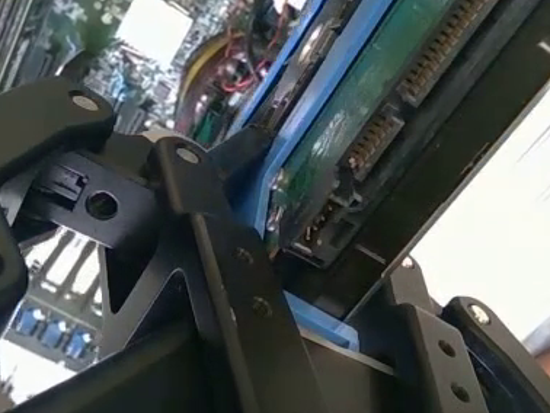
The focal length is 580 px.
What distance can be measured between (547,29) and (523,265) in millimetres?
507

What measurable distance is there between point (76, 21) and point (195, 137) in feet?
0.420

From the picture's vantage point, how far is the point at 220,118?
17.69 inches

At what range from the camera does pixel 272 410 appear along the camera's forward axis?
68 mm

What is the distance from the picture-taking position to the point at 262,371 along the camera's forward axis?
0.237 feet

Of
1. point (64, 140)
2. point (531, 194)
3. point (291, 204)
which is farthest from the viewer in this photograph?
point (531, 194)

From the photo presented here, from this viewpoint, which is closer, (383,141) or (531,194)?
(383,141)

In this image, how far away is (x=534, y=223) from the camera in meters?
0.529

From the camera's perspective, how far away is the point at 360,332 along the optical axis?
0.392 ft

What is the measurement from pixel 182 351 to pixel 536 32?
7.7cm

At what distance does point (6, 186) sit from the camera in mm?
87

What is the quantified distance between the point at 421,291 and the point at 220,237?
0.052 meters

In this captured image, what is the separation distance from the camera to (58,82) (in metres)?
0.109

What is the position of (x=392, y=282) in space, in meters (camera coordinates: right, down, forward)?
(0.024, 0.016, 0.118)

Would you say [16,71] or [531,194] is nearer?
[16,71]

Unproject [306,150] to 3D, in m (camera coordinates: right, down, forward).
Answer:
(0.007, -0.012, 0.126)

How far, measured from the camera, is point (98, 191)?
105mm

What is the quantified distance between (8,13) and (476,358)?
0.442 metres

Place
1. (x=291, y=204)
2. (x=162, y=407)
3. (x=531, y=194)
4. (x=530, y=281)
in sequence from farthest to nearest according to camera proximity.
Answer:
(x=530, y=281) → (x=531, y=194) → (x=291, y=204) → (x=162, y=407)

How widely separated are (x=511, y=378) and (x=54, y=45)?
43.2cm

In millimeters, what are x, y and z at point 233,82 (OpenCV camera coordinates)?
(-32, -95, 438)

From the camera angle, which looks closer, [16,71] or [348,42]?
[348,42]

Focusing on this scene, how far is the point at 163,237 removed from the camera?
99 mm
